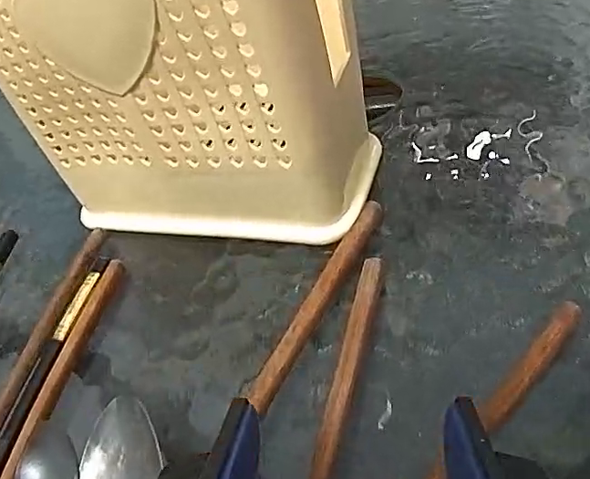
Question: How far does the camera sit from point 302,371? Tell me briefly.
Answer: 17.4 cm or so.

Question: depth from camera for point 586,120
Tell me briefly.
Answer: Looks like 22.2 cm.

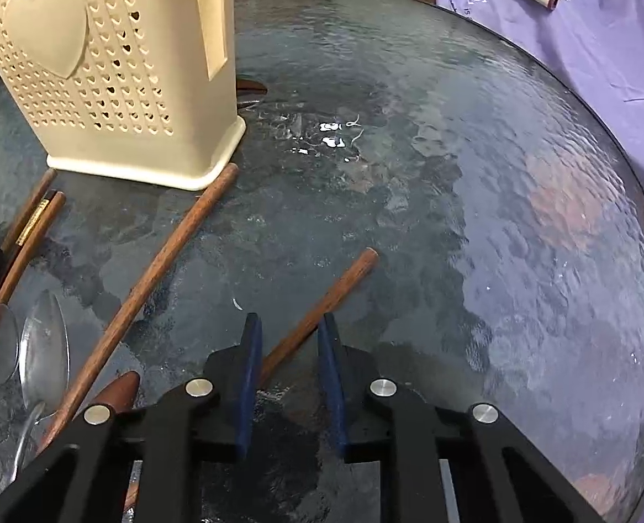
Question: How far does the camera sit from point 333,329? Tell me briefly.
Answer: 11.4 cm or so.

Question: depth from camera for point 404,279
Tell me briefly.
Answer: Looks like 15.2 cm.

